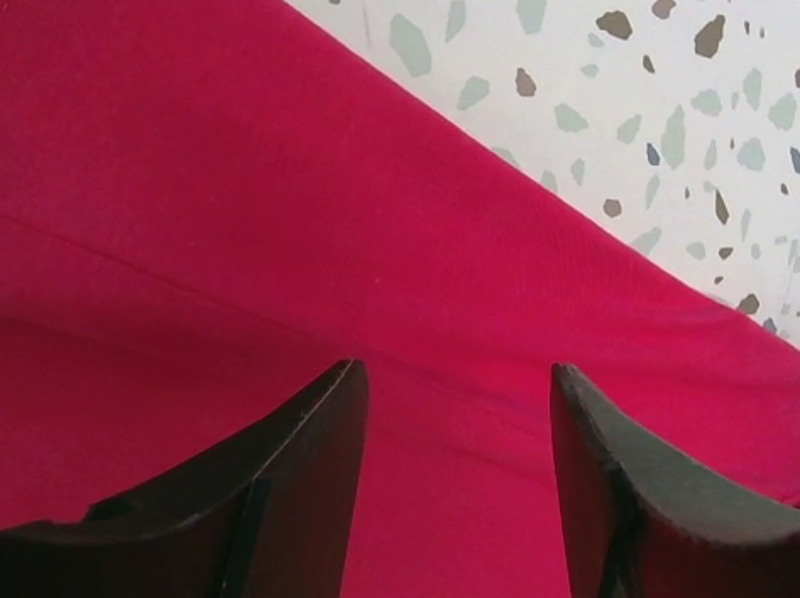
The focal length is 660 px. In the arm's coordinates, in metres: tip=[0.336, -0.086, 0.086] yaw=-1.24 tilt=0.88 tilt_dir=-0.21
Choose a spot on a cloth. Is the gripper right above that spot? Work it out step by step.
Cloth: at (198, 210)
Where the gripper would land: (340, 317)
Offset right in the image: about -0.041 m
Offset up in the image: about 0.035 m
Image right, in the arm's axes = (cos(yaw), sin(yaw)) = (cos(-1.24), sin(-1.24)) = (0.325, -0.946)
Image up, in the arm's axes = (-sin(yaw), cos(yaw)) = (0.946, 0.325)
Move = offset right * image right + offset up * image up = -0.041 * (0.325, -0.946) + 0.035 * (0.946, 0.325) = (0.020, 0.050) m
Target = tip + move = (0.336, -0.086) + (0.020, 0.050) = (0.356, -0.036) m
Length of the move = sqrt(0.020^2 + 0.050^2) = 0.054 m
Lined up (within 0.02 m)? 0.054 >= 0.02, so no
